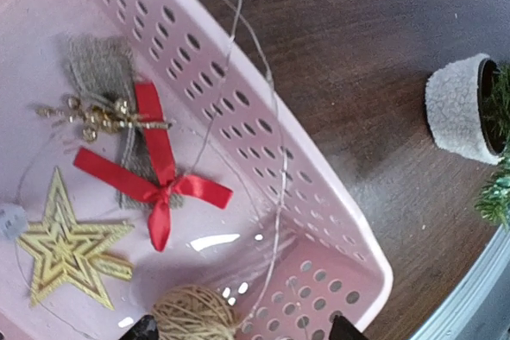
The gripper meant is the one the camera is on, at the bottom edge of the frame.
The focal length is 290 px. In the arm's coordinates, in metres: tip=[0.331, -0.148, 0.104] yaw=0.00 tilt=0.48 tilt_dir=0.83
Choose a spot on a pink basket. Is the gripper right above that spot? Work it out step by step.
Pink basket: pixel (15, 11)
Going straight down, the gripper lands at: (196, 253)
Gap right in the picture ≈ -0.121 m
Gap up in the picture ≈ 0.156 m
Picture right, in the arm's axes = (cos(yaw), sin(yaw)) = (cos(0.00), sin(0.00)) = (1.000, 0.000)
Picture up, in the arm's axes = (-sin(yaw), cos(yaw)) = (0.000, 1.000)
Move = gap right × picture right + gap up × picture up = -0.121 × (1.000, 0.000) + 0.156 × (0.000, 1.000) = (-0.121, 0.156) m
Goal = tip + move = (0.331, -0.148) + (-0.121, 0.156) = (0.210, 0.008) m
Length of the move = √((-0.121)² + 0.156²) = 0.197 m
Lined up (within 0.02 m)? 0.197 ≥ 0.02, so no
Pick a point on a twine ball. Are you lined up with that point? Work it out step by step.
Twine ball: pixel (196, 319)
Going straight down, the gripper lands at: (196, 253)
Gap right in the picture ≈ -0.009 m
Gap up in the picture ≈ -0.025 m
Picture right, in the arm's axes = (cos(yaw), sin(yaw)) = (cos(0.00), sin(0.00)) = (1.000, 0.000)
Picture up, in the arm's axes = (-sin(yaw), cos(yaw)) = (0.000, 1.000)
Move = gap right × picture right + gap up × picture up = -0.009 × (1.000, 0.000) + (-0.025) × (0.000, 1.000) = (-0.009, -0.025) m
Goal = tip + move = (0.331, -0.148) + (-0.009, -0.025) = (0.322, -0.173) m
Length of the move = √((-0.009)² + (-0.025)²) = 0.027 m
Lined up (within 0.02 m)? 0.027 ≥ 0.02, so no
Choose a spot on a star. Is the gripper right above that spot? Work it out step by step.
Star: pixel (67, 248)
Going straight down, the gripper lands at: (196, 253)
Gap right in the picture ≈ -0.082 m
Gap up in the picture ≈ 0.008 m
Picture right, in the arm's axes = (cos(yaw), sin(yaw)) = (cos(0.00), sin(0.00)) = (1.000, 0.000)
Picture up, in the arm's axes = (-sin(yaw), cos(yaw)) = (0.000, 1.000)
Move = gap right × picture right + gap up × picture up = -0.082 × (1.000, 0.000) + 0.008 × (0.000, 1.000) = (-0.082, 0.008) m
Goal = tip + move = (0.331, -0.148) + (-0.082, 0.008) = (0.249, -0.140) m
Length of the move = √((-0.082)² + 0.008²) = 0.082 m
Lined up (within 0.02 m)? 0.082 ≥ 0.02, so no
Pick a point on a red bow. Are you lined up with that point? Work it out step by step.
Red bow: pixel (191, 185)
Going straight down, the gripper lands at: (196, 253)
Gap right in the picture ≈ -0.005 m
Gap up in the picture ≈ 0.045 m
Picture right, in the arm's axes = (cos(yaw), sin(yaw)) = (cos(0.00), sin(0.00)) = (1.000, 0.000)
Picture up, in the arm's axes = (-sin(yaw), cos(yaw)) = (0.000, 1.000)
Move = gap right × picture right + gap up × picture up = -0.005 × (1.000, 0.000) + 0.045 × (0.000, 1.000) = (-0.005, 0.045) m
Goal = tip + move = (0.331, -0.148) + (-0.005, 0.045) = (0.326, -0.103) m
Length of the move = √((-0.005)² + 0.045²) = 0.045 m
Lined up (within 0.02 m)? 0.045 ≥ 0.02, so no
